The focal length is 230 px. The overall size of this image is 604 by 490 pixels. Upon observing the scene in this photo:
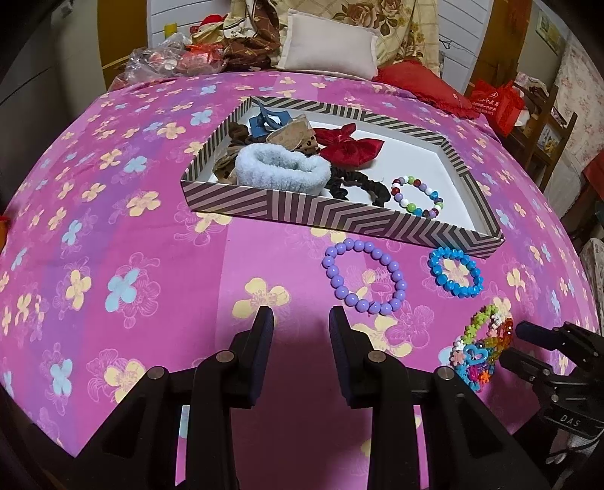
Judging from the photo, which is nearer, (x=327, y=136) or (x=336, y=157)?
(x=336, y=157)

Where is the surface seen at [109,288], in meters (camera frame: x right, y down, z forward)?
(-0.165, 0.030, 0.146)

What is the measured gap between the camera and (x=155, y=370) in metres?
0.065

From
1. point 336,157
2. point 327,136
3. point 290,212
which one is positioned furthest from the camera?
point 327,136

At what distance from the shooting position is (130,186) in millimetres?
215

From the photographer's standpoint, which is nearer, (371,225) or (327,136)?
(371,225)

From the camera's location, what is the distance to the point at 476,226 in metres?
0.229

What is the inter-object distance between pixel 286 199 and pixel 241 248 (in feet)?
0.176

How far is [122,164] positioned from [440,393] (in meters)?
0.387

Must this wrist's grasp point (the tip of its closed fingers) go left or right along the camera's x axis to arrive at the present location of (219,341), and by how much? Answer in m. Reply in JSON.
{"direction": "left", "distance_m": 0.055}

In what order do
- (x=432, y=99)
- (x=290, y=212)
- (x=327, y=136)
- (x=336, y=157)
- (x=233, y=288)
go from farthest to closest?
(x=432, y=99) → (x=327, y=136) → (x=336, y=157) → (x=290, y=212) → (x=233, y=288)

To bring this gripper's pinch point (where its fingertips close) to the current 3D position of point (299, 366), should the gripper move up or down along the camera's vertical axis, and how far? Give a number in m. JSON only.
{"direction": "down", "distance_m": 0.039}

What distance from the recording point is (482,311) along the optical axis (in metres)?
0.170

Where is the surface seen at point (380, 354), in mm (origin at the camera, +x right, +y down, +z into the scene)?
(29, 37, 77)

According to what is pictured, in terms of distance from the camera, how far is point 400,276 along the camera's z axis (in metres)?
0.176

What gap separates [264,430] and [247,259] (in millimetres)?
126

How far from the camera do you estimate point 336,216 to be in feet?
0.606

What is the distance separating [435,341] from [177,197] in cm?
27.3

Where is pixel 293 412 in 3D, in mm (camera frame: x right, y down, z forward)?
(-6, 100, 120)

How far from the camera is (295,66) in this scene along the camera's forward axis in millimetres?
668

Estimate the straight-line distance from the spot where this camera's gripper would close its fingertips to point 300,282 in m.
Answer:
0.044

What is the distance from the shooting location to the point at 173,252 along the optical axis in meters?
0.174

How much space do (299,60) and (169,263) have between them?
89.1cm

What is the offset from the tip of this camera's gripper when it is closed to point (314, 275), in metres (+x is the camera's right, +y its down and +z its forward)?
(0.009, -0.018, 0.047)

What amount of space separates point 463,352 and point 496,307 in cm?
7.0

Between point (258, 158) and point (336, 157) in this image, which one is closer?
point (258, 158)

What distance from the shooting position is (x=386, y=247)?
20.0 centimetres
